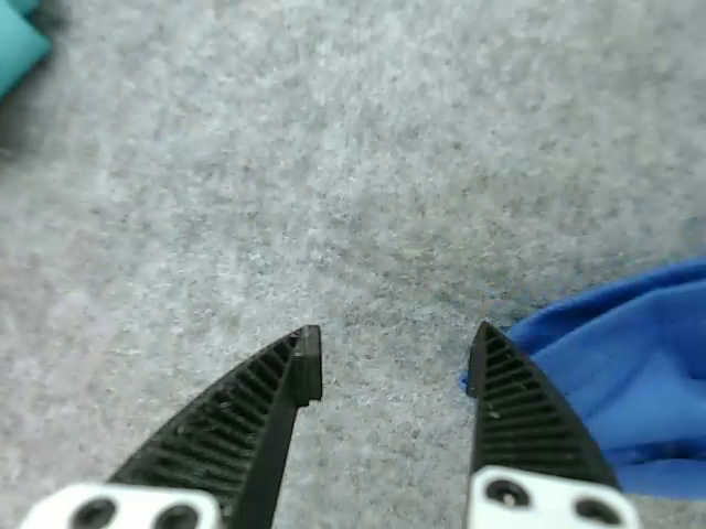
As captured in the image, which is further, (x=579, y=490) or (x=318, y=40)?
(x=318, y=40)

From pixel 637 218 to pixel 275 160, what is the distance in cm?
10.0

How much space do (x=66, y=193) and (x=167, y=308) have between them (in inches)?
1.59

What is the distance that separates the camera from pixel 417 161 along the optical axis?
131mm

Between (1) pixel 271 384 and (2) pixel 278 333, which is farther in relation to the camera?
(2) pixel 278 333

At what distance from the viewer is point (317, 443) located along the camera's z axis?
15.2cm

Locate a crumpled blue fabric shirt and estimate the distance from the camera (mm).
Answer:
[618, 376], 133 mm

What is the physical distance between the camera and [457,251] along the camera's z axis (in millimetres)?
138

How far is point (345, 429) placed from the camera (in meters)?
0.151

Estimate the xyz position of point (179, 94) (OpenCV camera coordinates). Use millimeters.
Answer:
(-42, -42, 129)

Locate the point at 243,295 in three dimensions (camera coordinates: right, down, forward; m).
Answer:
(-0.028, 0.010, 0.141)

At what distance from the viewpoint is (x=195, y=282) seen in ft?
0.462

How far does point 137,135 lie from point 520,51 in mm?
100

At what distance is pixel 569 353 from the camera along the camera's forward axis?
13.1 centimetres

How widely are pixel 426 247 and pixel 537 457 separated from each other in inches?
2.58

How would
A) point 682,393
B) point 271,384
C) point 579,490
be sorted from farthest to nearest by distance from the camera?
point 682,393 > point 271,384 > point 579,490

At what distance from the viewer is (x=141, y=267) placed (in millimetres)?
140

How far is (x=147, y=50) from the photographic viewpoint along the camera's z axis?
0.414ft
